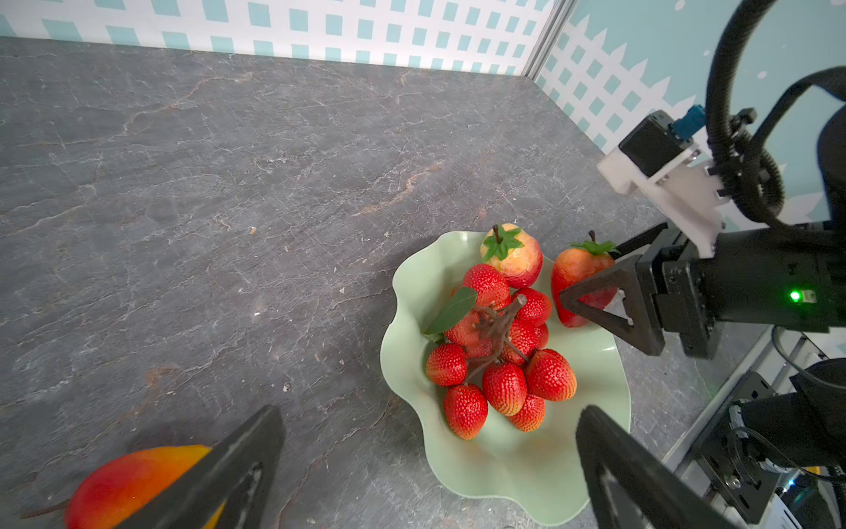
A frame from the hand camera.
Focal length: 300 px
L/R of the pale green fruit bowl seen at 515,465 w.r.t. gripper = right
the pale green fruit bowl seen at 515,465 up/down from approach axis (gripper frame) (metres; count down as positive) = 0.156
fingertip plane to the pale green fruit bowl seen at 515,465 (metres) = 0.077
